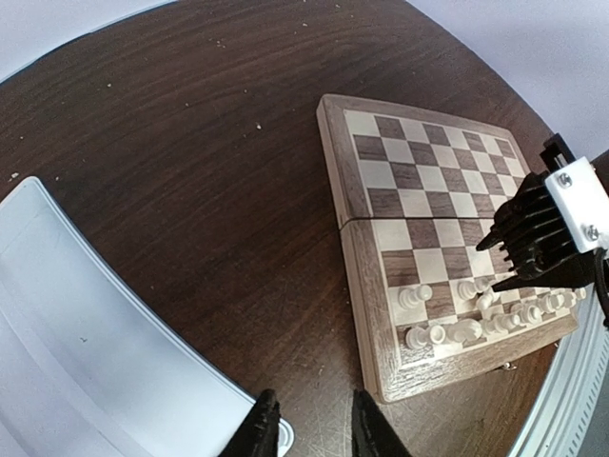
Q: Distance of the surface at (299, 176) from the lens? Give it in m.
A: about 0.29 m
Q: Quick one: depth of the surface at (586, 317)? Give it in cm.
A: about 33 cm
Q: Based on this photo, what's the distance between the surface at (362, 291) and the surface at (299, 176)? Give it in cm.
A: about 12 cm
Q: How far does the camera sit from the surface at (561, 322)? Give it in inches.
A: about 11 in
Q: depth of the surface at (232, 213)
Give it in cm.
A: about 26 cm
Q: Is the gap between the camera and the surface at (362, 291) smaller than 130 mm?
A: no
